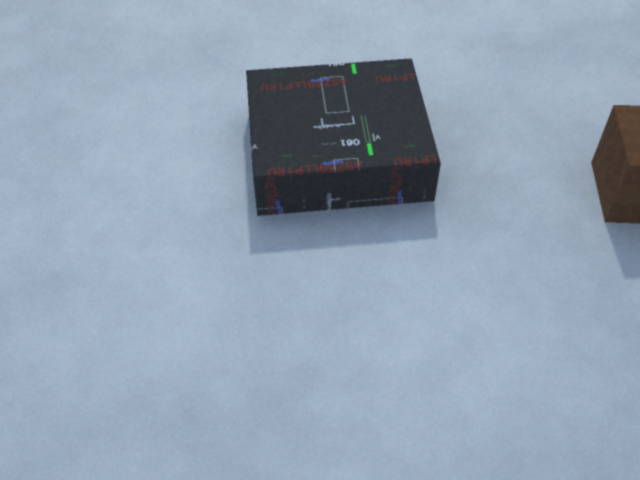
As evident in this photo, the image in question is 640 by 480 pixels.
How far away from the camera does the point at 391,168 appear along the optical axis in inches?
13.66

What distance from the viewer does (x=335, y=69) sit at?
388 millimetres

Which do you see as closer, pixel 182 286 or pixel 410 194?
pixel 182 286

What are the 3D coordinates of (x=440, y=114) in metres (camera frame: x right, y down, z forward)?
(0.064, -0.066, 0.407)

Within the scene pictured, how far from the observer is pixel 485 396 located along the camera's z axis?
306 mm

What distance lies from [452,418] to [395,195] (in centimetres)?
11.1

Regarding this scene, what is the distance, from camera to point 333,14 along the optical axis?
0.462 meters

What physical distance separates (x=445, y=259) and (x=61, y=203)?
18.5cm

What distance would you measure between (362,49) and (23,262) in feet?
0.719

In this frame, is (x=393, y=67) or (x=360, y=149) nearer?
(x=360, y=149)

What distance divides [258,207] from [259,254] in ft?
0.077

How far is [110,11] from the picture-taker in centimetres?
46.5

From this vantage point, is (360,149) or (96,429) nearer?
(96,429)

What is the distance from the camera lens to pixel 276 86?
0.380 metres

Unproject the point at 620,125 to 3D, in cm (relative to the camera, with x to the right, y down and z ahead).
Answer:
(13.5, -5.2, 34.6)

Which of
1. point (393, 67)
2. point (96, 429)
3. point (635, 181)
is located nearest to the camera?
point (96, 429)

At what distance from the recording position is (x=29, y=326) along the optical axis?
328mm

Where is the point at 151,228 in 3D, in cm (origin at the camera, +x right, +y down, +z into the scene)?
(-7.9, -0.5, 36.0)

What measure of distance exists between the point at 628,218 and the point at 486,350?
10.1cm

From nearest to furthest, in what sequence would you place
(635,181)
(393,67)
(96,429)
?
(96,429), (635,181), (393,67)

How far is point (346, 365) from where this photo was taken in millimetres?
315

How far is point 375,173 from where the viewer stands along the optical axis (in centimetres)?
34.9

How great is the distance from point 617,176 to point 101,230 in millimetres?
238
